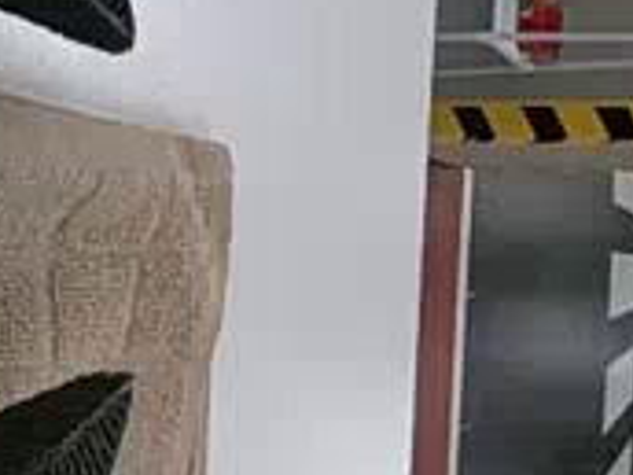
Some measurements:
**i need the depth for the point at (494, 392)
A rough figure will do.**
3.53 m

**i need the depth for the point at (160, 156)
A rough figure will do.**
0.23 m

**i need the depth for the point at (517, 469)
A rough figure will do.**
3.91 m

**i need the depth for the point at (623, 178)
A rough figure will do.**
6.73 m

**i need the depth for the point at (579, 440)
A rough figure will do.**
5.30 m

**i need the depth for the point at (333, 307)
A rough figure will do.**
0.37 m

